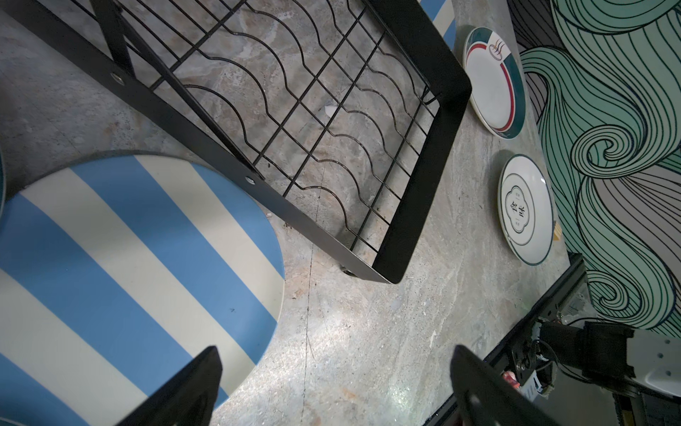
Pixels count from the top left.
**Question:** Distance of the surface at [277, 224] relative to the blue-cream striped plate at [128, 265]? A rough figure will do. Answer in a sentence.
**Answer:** distance from the blue-cream striped plate at [128, 265] to the surface at [277, 224] is roughly 5 inches

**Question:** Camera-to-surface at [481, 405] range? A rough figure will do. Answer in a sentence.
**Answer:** The estimated depth of the surface at [481, 405] from the camera is 3 inches.

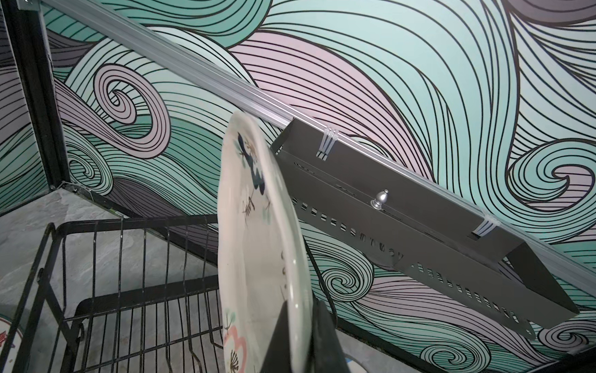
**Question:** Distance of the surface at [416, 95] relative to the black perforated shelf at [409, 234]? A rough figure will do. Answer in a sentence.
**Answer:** distance from the black perforated shelf at [409, 234] to the surface at [416, 95] is roughly 8 inches

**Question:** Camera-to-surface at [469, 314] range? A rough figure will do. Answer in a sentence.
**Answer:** The estimated depth of the surface at [469, 314] from the camera is 20 inches.

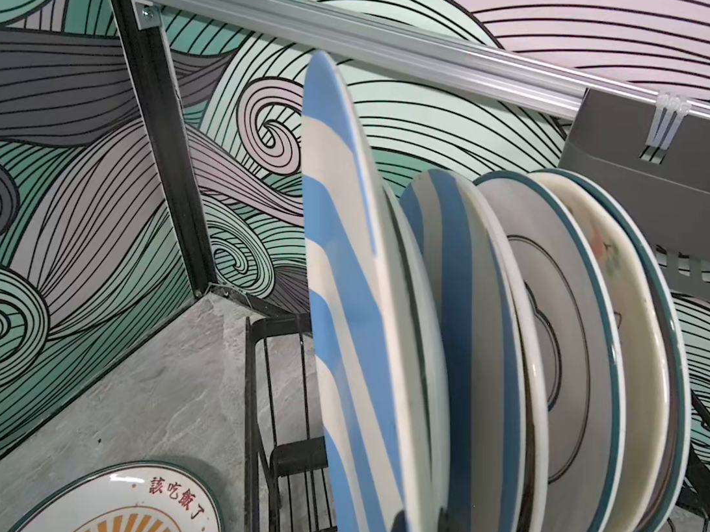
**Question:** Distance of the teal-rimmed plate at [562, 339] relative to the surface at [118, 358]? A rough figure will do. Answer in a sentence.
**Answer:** distance from the surface at [118, 358] to the teal-rimmed plate at [562, 339] is roughly 26 inches

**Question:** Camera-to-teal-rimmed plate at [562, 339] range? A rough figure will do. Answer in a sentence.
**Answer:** The estimated depth of the teal-rimmed plate at [562, 339] from the camera is 7 inches.

